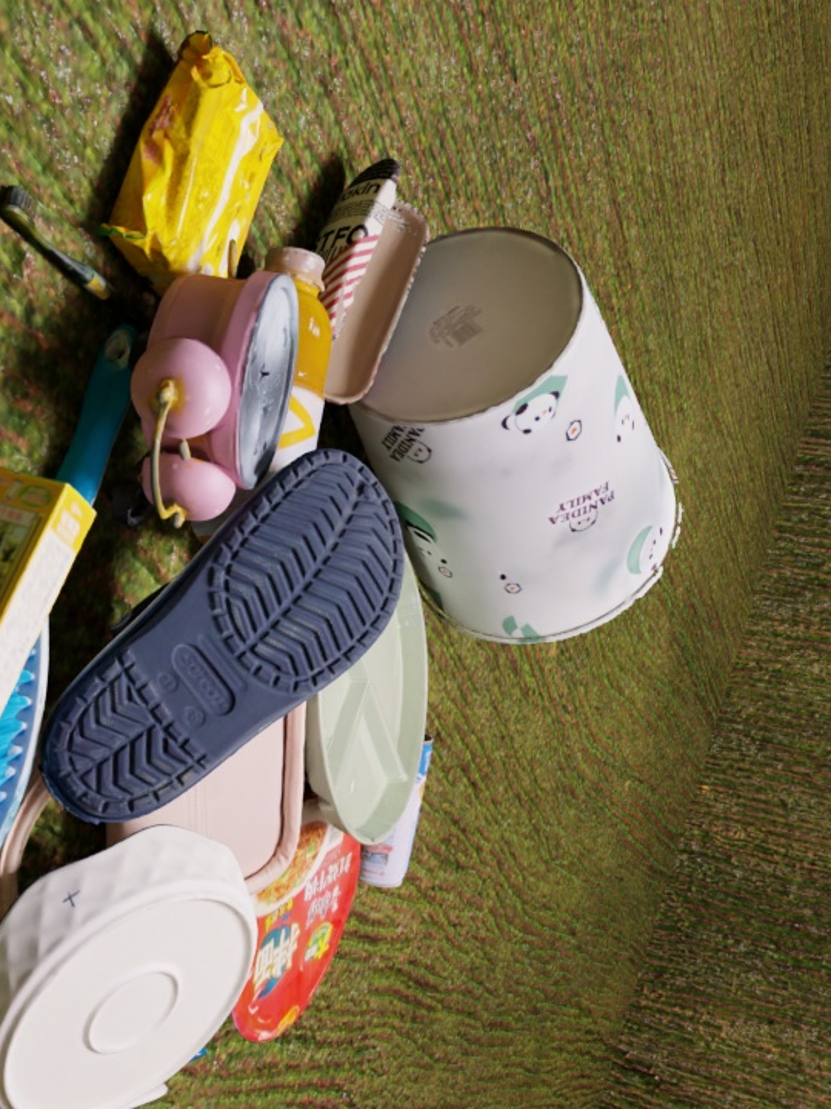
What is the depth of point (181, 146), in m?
0.767
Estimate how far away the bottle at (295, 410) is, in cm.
87.1
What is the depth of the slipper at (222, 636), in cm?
78.9
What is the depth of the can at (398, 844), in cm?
124.5
